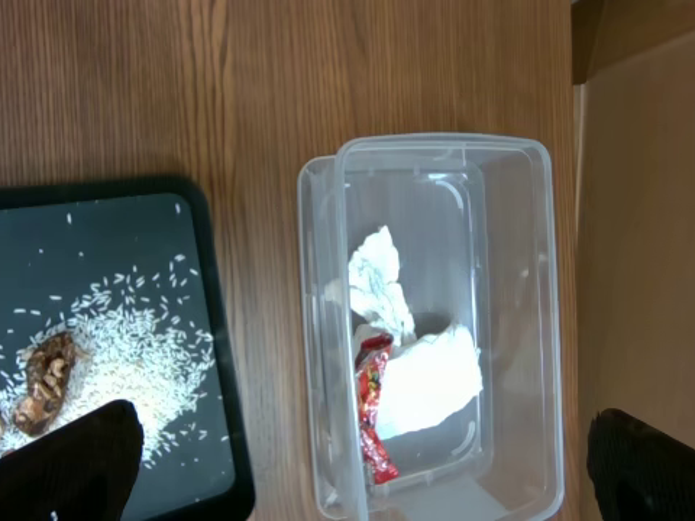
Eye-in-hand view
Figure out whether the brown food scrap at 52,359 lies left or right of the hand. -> left
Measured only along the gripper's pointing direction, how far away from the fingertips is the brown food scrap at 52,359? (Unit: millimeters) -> 186 mm
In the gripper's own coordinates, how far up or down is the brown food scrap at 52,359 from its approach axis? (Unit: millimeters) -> down by 129 mm
